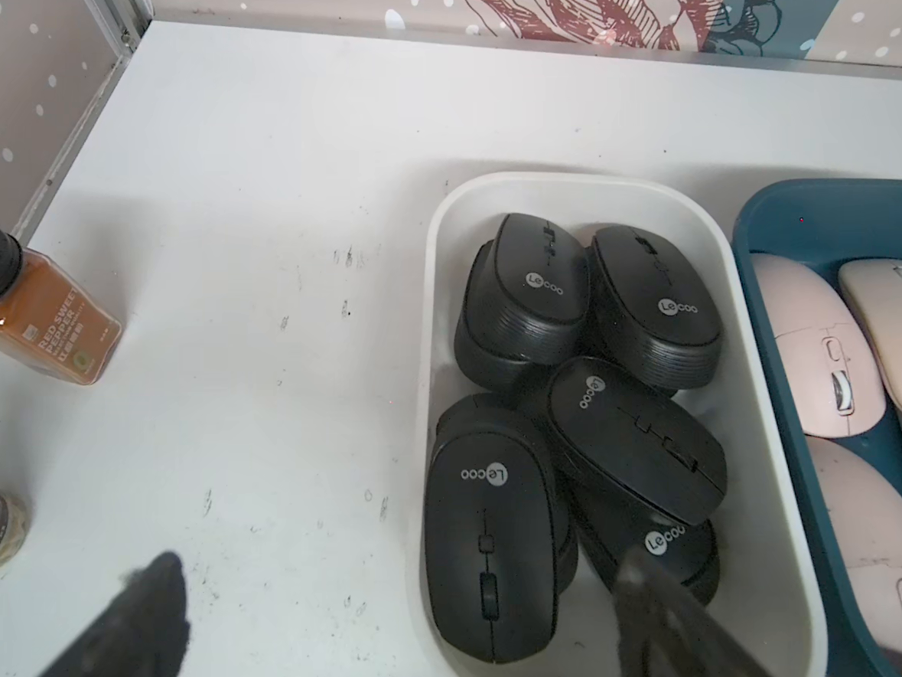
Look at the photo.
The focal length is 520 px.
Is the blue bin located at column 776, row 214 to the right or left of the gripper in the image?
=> right
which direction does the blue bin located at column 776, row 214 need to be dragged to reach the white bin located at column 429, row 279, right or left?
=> left
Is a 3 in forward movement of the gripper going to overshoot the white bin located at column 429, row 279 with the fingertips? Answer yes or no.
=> no
